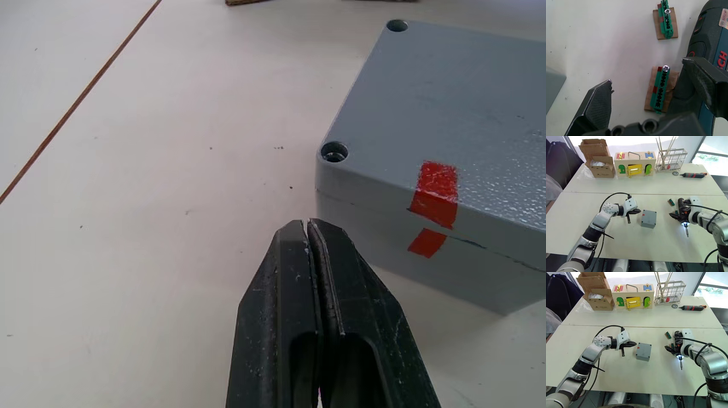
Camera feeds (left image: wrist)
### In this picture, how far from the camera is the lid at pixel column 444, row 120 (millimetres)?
About 97 mm.

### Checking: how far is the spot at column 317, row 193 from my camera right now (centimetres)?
About 10.7 cm from the camera.

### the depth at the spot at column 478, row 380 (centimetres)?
Approximately 11.0 cm.

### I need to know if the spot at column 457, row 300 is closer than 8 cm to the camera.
no

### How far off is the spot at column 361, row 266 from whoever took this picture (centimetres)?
Around 7.2 cm.

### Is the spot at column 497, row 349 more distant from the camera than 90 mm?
yes

